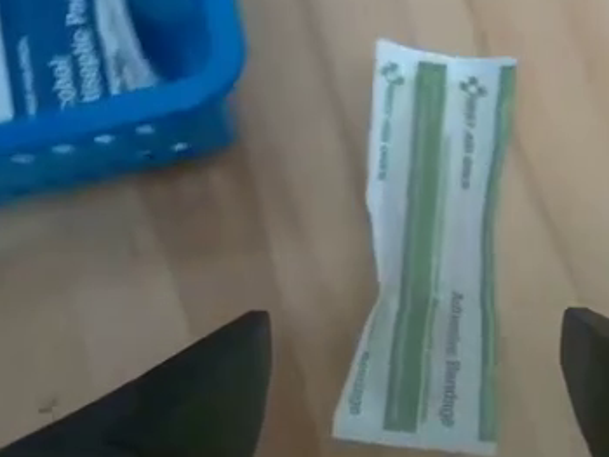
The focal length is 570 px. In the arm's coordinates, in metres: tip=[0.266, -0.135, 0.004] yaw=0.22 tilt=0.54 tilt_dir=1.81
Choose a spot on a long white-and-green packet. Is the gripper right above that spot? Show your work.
Long white-and-green packet: pixel (434, 244)
Where the gripper would land: (419, 333)
Error right in the picture ≈ 0.004 m
Error up in the picture ≈ 0.021 m
Picture right, in the arm's axes = (cos(yaw), sin(yaw)) = (cos(0.22), sin(0.22)) = (0.976, 0.218)
Picture up, in the arm's axes = (-sin(yaw), cos(yaw)) = (-0.218, 0.976)
Move = error right × picture right + error up × picture up = 0.004 × (0.976, 0.218) + 0.021 × (-0.218, 0.976) = (-0.001, 0.021) m
Goal = tip + move = (0.266, -0.135) + (-0.001, 0.021) = (0.265, -0.114) m
Length of the move = √((-0.001)² + 0.021²) = 0.021 m
Lined up (within 0.02 m)? 0.021 ≥ 0.02, so no
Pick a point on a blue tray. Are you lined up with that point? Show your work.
Blue tray: pixel (25, 153)
Where the gripper would land: (419, 333)
Error right in the picture ≈ -0.063 m
Error up in the picture ≈ 0.026 m
Picture right, in the arm's axes = (cos(yaw), sin(yaw)) = (cos(0.22), sin(0.22)) = (0.976, 0.218)
Picture up, in the arm's axes = (-sin(yaw), cos(yaw)) = (-0.218, 0.976)
Move = error right × picture right + error up × picture up = -0.063 × (0.976, 0.218) + 0.026 × (-0.218, 0.976) = (-0.067, 0.012) m
Goal = tip + move = (0.266, -0.135) + (-0.067, 0.012) = (0.199, -0.123) m
Length of the move = √((-0.067)² + 0.012²) = 0.068 m
Lined up (within 0.02 m)? 0.068 ≥ 0.02, so no
